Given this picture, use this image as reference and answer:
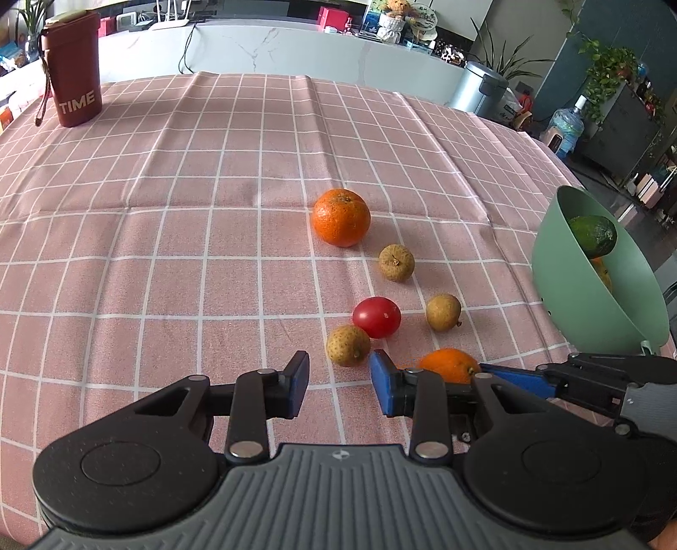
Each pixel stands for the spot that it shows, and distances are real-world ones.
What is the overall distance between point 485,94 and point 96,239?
167.7 cm

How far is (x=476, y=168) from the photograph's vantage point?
385 millimetres

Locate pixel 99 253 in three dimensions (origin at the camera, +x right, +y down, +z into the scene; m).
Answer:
(-0.178, -0.022, 0.183)

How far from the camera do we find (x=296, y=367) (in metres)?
0.120

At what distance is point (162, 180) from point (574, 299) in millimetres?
364

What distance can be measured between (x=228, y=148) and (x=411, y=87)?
166.7cm

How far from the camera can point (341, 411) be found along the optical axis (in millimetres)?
169

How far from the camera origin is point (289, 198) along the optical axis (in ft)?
0.846

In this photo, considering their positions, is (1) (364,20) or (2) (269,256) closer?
(2) (269,256)

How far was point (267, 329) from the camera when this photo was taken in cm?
18.8

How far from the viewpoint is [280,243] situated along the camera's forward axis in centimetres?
22.7

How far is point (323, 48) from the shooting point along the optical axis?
126.6cm

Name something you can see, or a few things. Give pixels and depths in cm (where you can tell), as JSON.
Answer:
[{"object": "green bowl", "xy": [571, 271], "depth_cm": 20.3}, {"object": "longan", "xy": [348, 345], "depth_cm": 17.2}, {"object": "dark green fruit", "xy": [592, 235], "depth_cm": 17.3}, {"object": "dark red cup", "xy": [75, 70]}]

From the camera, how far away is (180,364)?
161mm

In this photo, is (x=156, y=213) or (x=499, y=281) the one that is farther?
(x=499, y=281)

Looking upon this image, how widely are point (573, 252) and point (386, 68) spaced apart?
5.451 ft

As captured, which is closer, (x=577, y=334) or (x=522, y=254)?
(x=577, y=334)

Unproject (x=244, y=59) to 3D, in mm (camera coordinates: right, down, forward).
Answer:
(-472, -1104, 1222)
